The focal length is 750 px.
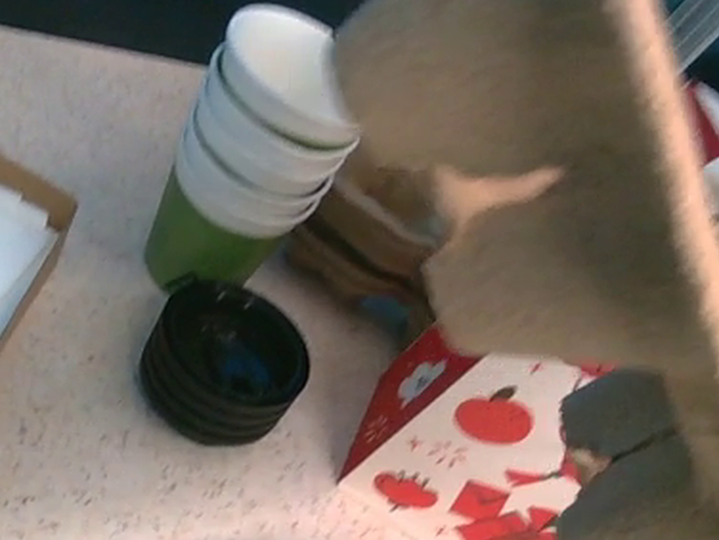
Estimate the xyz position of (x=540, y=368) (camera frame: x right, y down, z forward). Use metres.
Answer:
(0.086, 0.048, 0.370)

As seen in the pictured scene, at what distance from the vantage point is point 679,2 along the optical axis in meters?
0.847

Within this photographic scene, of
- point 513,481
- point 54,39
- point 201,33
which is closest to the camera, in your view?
point 513,481

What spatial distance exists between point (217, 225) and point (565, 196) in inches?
12.57

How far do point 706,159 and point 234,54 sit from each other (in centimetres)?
21.1

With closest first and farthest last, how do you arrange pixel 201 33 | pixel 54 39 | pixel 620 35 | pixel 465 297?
pixel 620 35 → pixel 465 297 → pixel 54 39 → pixel 201 33

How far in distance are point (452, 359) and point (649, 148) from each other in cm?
33.4

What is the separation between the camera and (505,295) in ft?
0.395

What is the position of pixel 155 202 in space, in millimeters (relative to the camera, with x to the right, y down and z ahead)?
(-146, -49, 527)

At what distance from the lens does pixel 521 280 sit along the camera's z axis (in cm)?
11.7

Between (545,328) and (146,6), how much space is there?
569 millimetres

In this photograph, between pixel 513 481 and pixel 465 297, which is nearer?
pixel 465 297

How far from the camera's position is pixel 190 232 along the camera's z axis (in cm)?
41.8

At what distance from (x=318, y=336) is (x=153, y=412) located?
147 millimetres

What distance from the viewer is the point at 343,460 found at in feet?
1.531

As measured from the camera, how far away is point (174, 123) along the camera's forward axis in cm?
59.6

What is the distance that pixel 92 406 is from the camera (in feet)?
1.298

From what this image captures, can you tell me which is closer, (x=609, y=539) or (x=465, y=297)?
(x=465, y=297)

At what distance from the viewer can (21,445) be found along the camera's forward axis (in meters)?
0.360

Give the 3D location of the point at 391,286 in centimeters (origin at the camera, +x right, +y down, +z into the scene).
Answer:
(2.1, 1.2, 52.0)

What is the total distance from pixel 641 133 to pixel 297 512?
0.377m

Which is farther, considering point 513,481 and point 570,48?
point 513,481

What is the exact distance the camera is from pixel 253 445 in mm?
438
